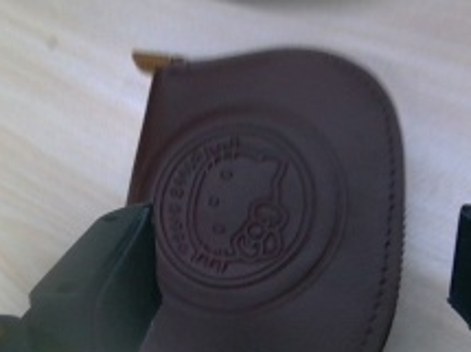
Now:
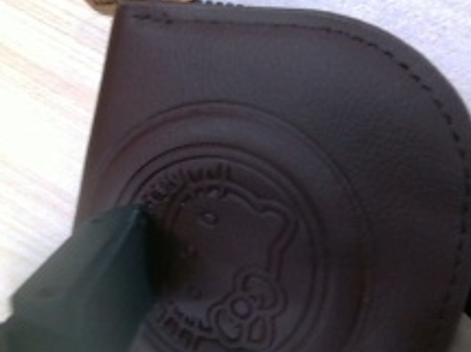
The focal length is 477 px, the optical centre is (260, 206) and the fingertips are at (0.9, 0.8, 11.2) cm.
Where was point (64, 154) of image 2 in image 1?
[111, 161]
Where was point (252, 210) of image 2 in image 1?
[256, 162]
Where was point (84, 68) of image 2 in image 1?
[133, 103]
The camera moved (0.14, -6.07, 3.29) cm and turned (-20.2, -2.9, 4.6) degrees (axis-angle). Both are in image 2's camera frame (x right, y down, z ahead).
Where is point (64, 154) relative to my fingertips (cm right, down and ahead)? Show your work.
In image 1: (111, 161)
Lens distortion: small
Without the rotation = (111, 161) rotated by (20.2, 2.9, -4.6) degrees = (114, -7)
Disparity in y = -7 - 154 = -161 px
Pixels from centre = -7 - 206 = -213 px
Depth = (focal length * move down - pixels from centre * move ahead) / disparity = (477 * (-6.07) - (-213) * 3.29) / (-161) = (-2895.39 - (-700.77)) / (-161) = -2194.62 / (-161) = 13.6 cm
Right of the camera = (x - centre x) * depth / focal length = (64 - 260) * 13.6 / 477 = -5.6 cm
Down from the camera = (y - centre y) * depth / focal length = (154 - 206) * 13.6 / 477 = -1.5 cm
Offset = (right, down, depth) - fingertips = (-5.6, -1.5, 13.6) - (0.9, 0.8, 11.2) = (-6.5, -2.3, 2.4) cm
Between the fingers? no
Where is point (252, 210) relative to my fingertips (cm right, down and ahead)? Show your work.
In image 1: (256, 162)
Lens distortion: small
Without the rotation = (256, 162) rotated by (20.2, 2.9, -4.6) degrees = (270, -22)
Disparity in y = -22 - 210 = -232 px
Pixels from centre = -22 - 206 = -228 px
Depth = (focal length * move down - pixels from centre * move ahead) / disparity = (477 * (-6.07) - (-228) * 3.29) / (-232) = (-2895.39 - (-750.12)) / (-232) = -2145.27 / (-232) = 9.2 cm
Right of the camera = (x - centre x) * depth / focal length = (252 - 260) * 9.2 / 477 = -0.2 cm
Down from the camera = (y - centre y) * depth / focal length = (210 - 206) * 9.2 / 477 = 0.1 cm
Offset = (right, down, depth) - fingertips = (-0.2, 0.1, 9.2) - (0.9, 0.8, 11.2) = (-1.1, -0.7, -2.0) cm
Between the fingers? maybe
